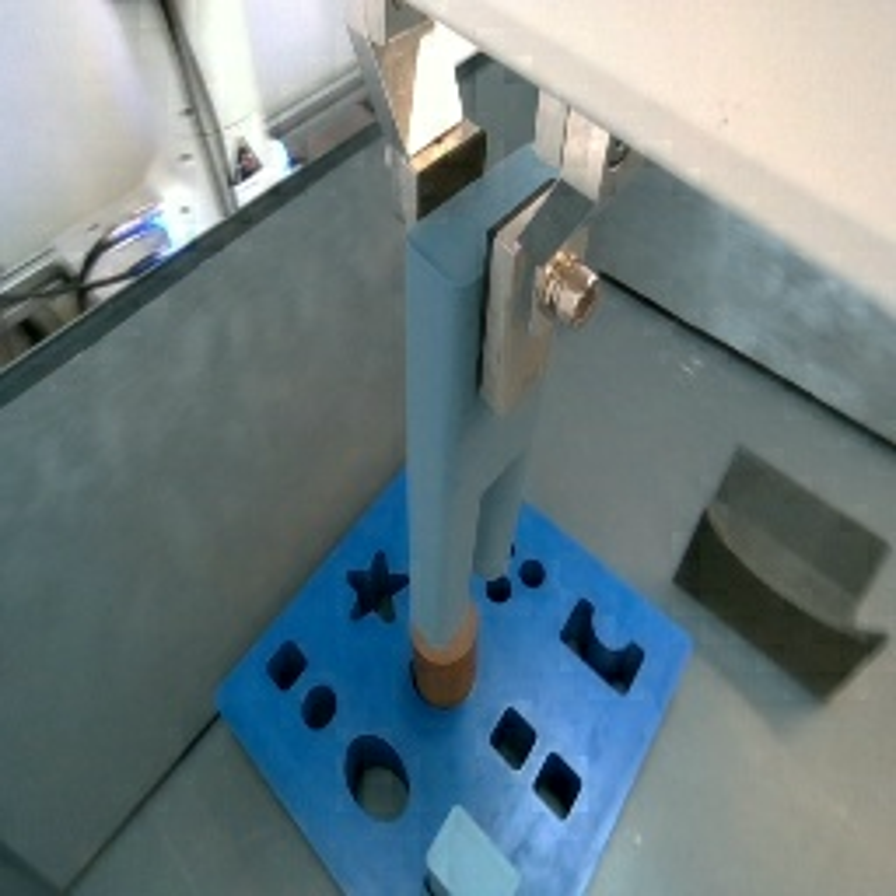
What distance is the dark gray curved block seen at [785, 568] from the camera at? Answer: Maybe 44.1 centimetres.
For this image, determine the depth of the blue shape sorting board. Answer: The blue shape sorting board sits about 36.0 centimetres away.
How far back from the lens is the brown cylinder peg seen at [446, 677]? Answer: 32.4 centimetres from the camera.
